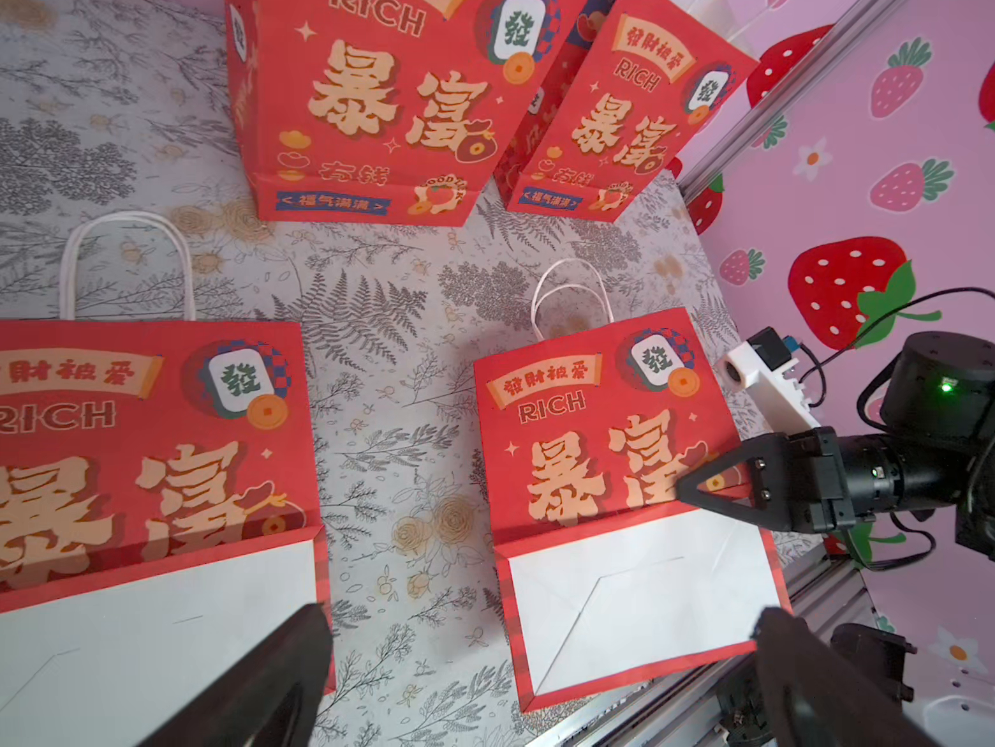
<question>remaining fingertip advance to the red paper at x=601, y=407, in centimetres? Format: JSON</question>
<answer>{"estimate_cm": 23.0}</answer>
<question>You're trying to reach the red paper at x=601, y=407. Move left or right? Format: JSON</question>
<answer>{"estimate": "right"}</answer>
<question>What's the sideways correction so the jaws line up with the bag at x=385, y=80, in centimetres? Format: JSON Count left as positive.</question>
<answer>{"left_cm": 12.5}</answer>
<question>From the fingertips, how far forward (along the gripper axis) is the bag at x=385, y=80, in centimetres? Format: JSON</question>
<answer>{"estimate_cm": 31.1}</answer>
